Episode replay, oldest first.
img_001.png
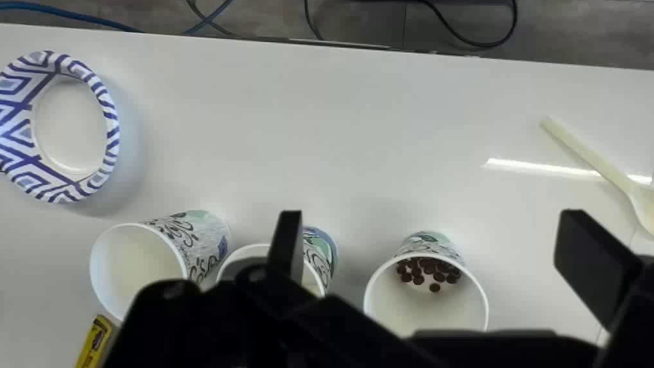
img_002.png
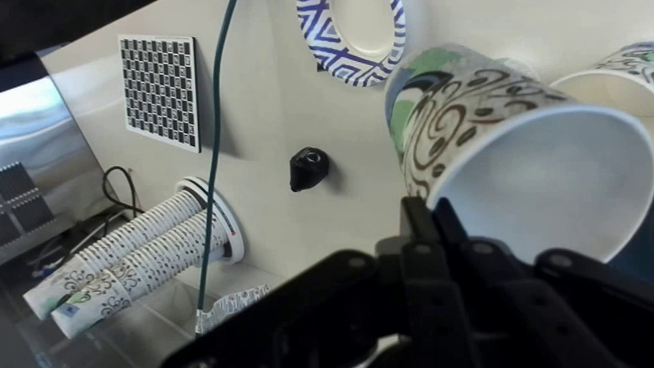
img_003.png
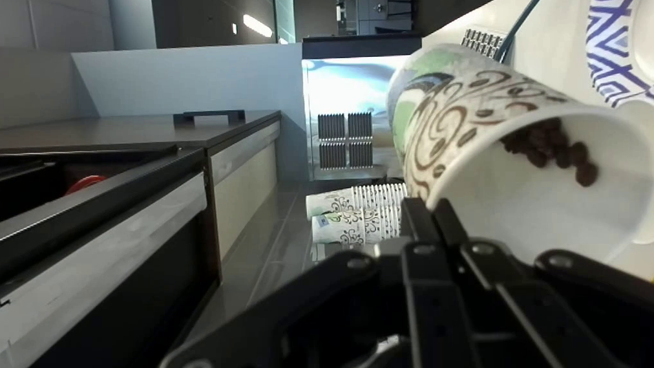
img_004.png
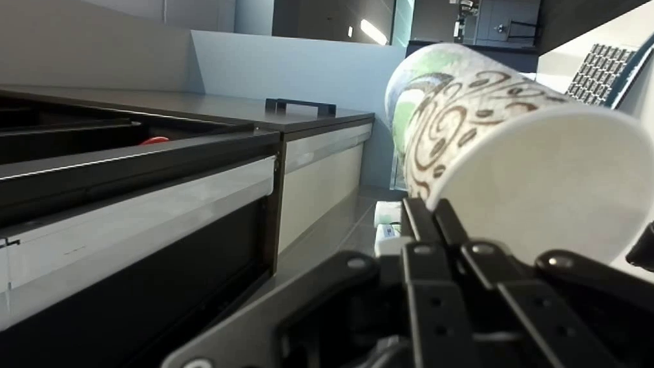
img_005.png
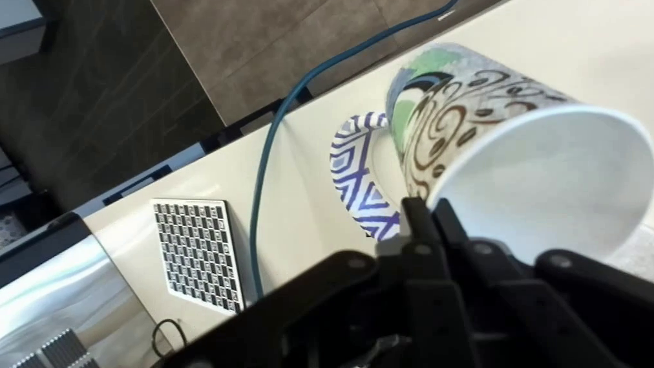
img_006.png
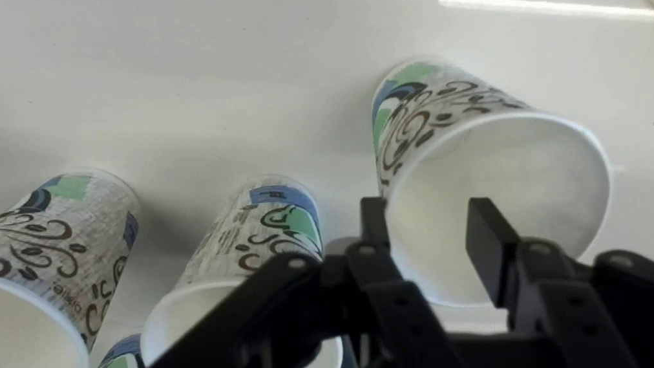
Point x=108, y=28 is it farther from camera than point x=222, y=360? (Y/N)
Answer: Y
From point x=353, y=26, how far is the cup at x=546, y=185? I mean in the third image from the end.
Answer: around 5655 millimetres
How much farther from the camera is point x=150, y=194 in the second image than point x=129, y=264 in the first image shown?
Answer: 1059 millimetres
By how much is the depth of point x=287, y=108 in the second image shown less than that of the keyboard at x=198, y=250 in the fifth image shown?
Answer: 165 millimetres
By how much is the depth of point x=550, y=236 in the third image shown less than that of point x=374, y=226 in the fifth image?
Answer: 290 millimetres
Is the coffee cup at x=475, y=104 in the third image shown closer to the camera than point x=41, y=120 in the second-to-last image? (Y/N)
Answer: Y
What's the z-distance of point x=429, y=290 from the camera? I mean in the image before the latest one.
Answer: around 102 millimetres
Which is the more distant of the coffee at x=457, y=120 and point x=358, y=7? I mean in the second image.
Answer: point x=358, y=7
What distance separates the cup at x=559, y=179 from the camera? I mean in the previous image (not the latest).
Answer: around 190 millimetres
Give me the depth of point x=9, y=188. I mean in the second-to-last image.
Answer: around 6002 millimetres
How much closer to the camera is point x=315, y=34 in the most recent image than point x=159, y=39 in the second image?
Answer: 660 millimetres
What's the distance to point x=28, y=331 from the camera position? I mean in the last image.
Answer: around 240 millimetres
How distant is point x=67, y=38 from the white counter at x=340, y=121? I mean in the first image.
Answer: around 305 millimetres
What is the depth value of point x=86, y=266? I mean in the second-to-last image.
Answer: around 1607 millimetres
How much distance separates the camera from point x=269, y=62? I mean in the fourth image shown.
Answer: around 2368 millimetres
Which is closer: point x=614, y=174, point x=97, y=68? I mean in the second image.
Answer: point x=614, y=174
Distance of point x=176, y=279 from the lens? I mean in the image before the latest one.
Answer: around 1019 millimetres
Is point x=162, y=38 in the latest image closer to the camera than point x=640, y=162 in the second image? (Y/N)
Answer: N
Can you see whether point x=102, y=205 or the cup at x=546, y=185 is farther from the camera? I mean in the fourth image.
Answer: point x=102, y=205
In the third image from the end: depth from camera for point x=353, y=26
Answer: around 5524 millimetres
